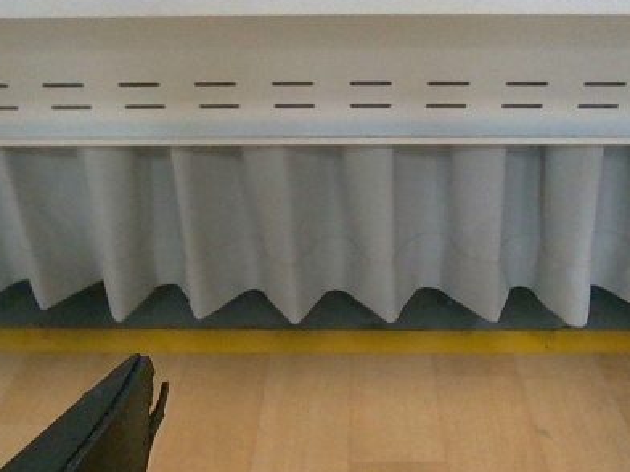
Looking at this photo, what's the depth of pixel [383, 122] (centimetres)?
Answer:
The camera is 73.8 centimetres from pixel [383, 122].
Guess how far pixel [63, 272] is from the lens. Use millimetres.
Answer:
It's 917 millimetres away.
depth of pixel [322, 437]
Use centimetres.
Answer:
Somewhere near 78.9 centimetres.
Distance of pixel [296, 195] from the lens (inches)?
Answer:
Somewhere near 32.3 inches.
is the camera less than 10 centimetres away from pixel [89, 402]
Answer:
yes
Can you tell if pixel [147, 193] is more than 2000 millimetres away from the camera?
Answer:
no
